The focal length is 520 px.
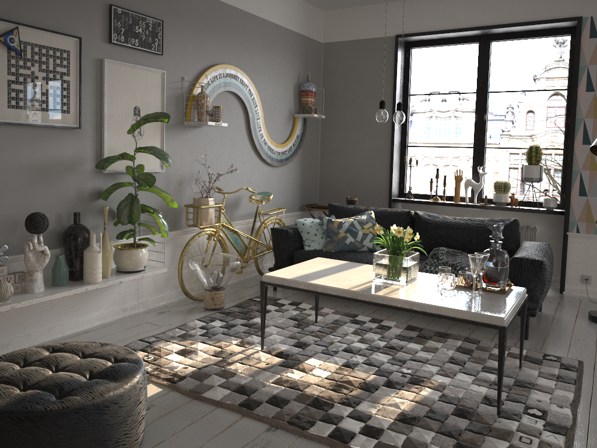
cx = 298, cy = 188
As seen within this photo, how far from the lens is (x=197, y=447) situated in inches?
87.0

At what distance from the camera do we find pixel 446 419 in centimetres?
247

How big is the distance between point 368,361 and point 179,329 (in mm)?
1347

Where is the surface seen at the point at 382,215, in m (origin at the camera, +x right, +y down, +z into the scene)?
(0.78, 0.25, 4.79)

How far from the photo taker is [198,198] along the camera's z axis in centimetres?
427

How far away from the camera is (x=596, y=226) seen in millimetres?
4839

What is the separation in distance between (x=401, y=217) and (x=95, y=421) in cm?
331

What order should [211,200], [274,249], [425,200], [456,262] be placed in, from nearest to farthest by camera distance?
[456,262]
[211,200]
[274,249]
[425,200]

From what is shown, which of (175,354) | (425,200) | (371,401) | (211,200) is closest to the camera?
(371,401)

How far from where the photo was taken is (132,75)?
3.82m

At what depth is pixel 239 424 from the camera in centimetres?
241

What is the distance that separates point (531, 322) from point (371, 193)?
241 cm

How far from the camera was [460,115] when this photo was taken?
117ft

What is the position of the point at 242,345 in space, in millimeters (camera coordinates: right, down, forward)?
(-365, 1016, 3342)

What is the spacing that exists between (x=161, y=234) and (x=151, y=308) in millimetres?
752

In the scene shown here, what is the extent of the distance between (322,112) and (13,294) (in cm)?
412

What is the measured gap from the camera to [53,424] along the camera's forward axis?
5.99 ft

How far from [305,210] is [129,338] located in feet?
9.99

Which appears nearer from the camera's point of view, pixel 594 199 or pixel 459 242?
pixel 459 242

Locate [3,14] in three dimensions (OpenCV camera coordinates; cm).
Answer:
(-173, -102, 303)

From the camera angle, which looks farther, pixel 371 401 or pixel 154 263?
pixel 154 263

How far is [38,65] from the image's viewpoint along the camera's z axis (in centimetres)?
321
